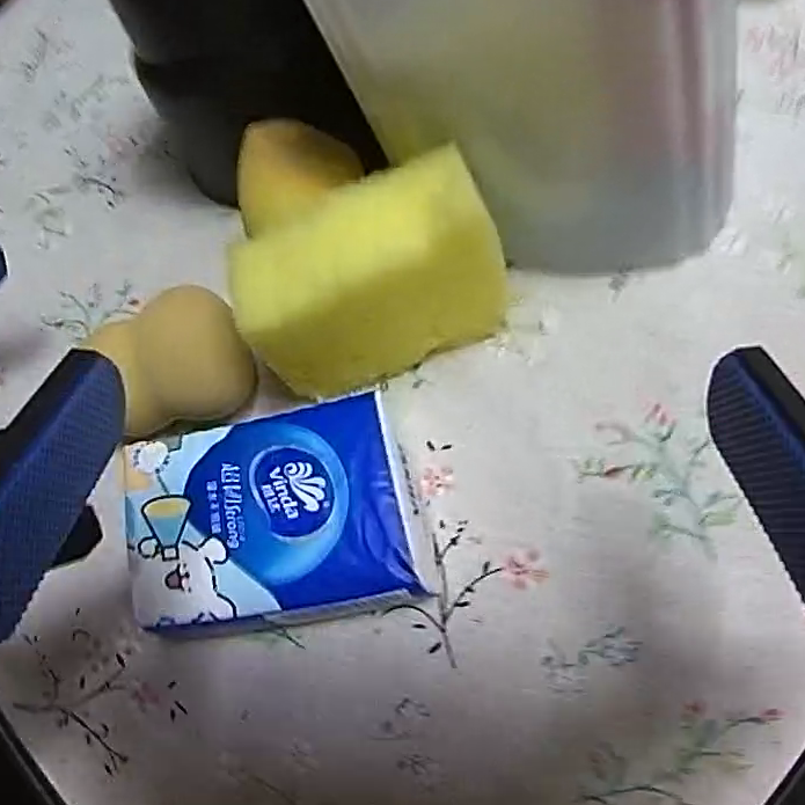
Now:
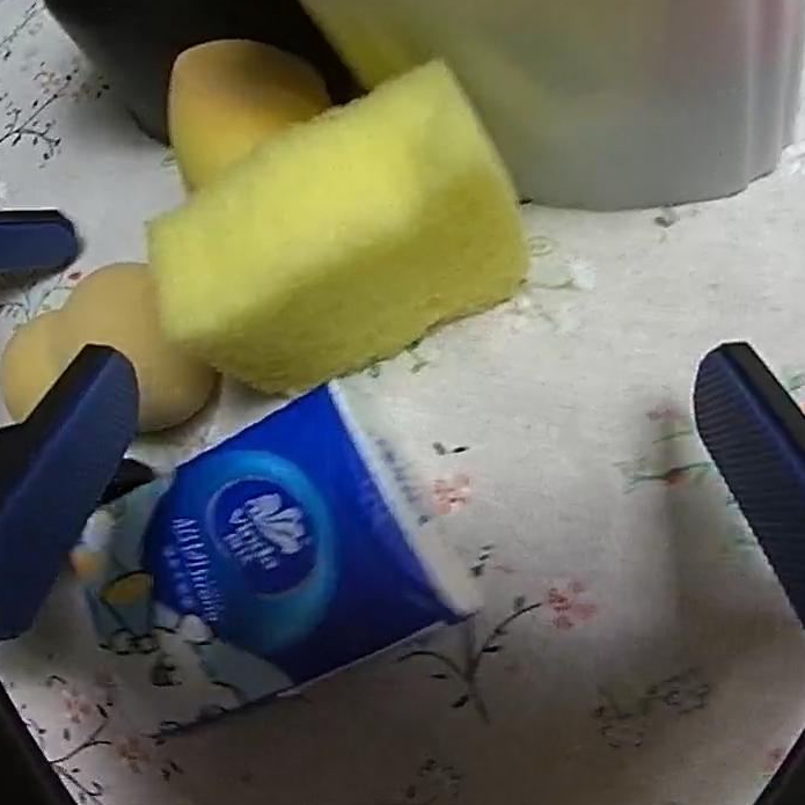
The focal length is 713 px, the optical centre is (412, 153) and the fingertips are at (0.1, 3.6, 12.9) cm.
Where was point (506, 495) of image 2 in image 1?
[480, 482]
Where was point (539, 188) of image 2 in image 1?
[520, 250]
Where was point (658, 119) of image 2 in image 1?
[609, 204]
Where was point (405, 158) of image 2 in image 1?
[426, 211]
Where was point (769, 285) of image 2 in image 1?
[696, 334]
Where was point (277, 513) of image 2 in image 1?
[308, 478]
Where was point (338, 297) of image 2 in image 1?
[369, 313]
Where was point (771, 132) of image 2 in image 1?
[701, 219]
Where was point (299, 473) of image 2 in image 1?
[331, 450]
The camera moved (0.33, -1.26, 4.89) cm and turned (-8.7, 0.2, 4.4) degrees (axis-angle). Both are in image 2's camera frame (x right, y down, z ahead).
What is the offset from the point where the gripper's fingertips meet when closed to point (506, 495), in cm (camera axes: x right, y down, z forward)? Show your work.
In image 1: (480, 482)
Lens distortion: significant, but it mostly cancels in the depth
Without the rotation = (480, 482) rotated by (8.7, -0.2, -4.4) degrees = (494, 353)
Disparity in y = 353 − 495 = -142 px
Pixels from centre = 353 − 153 = 200 px
Depth = (focal length × move down − pixels from centre × move ahead) ÷ disparity = (713 × (-1.26) − 200 × 4.89) ÷ (-142) = (-898.38 − 978) ÷ (-142) = -1876.38 ÷ (-142) = 13.2 cm
Right of the camera ≈ 1.9 cm
Down from the camera ≈ 6.9 cm
Offset = (right, down, depth) − fingertips = (1.9, 6.9, 13.2) − (0.1, 3.6, 12.9) = (1.8, 3.3, 0.3) cm
Between the fingers? no
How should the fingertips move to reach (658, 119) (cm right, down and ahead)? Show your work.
In image 1: (609, 204)
Lens distortion: small
Without the rotation = (609, 204) rotated by (8.7, -0.2, -4.4) degrees = (606, 80)
Disparity in x = 606 − 658 = -52 px
Pixels from centre = 606 − 412 = 194 px
Depth = (focal length × move right − pixels from centre × move ahead) ÷ disparity = (713 × 0.33 − 194 × 4.89) ÷ (-52) = (235.29 − 948.66) ÷ (-52) = -713.37 ÷ (-52) = 13.7 cm
Right of the camera ≈ 4.9 cm
Down from the camera ≈ -0.7 cm
Offset = (right, down, depth) − fingertips = (4.9, -0.7, 13.7) − (0.1, 3.6, 12.9) = (4.8, -4.3, 0.8) cm
Between the fingers? no
